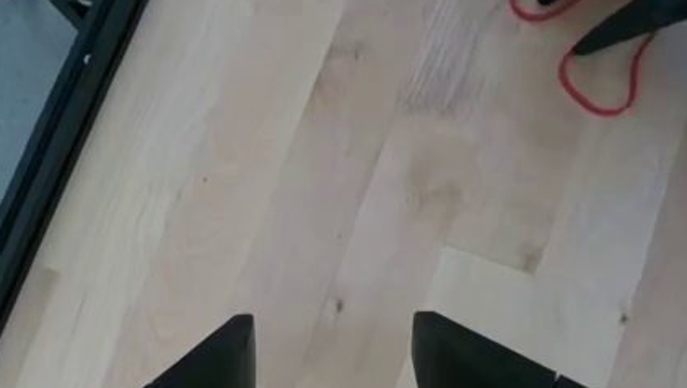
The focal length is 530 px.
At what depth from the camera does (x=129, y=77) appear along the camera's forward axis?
29.4 cm

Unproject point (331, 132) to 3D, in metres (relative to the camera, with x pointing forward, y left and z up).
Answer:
(0.287, 0.008, 0.032)

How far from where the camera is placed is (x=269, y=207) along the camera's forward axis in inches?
10.89

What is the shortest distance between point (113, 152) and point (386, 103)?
15.2 cm

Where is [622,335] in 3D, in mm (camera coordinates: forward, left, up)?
(264, -133, -68)

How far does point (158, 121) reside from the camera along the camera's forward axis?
0.943 feet

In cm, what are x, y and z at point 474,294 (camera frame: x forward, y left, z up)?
(26.7, -6.4, -5.0)

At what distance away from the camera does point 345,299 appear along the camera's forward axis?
0.871 ft

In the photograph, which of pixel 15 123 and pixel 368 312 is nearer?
pixel 368 312

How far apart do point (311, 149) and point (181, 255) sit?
0.292 feet

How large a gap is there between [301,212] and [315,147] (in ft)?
0.119

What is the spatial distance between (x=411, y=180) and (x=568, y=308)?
0.324ft

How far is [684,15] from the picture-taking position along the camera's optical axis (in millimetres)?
277

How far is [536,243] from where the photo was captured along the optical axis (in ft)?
0.899

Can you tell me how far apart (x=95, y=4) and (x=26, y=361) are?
0.198m

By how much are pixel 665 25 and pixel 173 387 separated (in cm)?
29.9

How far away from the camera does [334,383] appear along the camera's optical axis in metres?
0.255

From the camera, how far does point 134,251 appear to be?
0.269 metres

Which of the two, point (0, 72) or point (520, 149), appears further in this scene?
point (0, 72)

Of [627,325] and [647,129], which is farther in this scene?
[647,129]

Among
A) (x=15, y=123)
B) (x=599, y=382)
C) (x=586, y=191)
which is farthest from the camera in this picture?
(x=15, y=123)

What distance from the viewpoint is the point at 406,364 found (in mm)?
258

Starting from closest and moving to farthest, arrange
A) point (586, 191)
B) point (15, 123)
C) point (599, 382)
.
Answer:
point (599, 382) → point (586, 191) → point (15, 123)
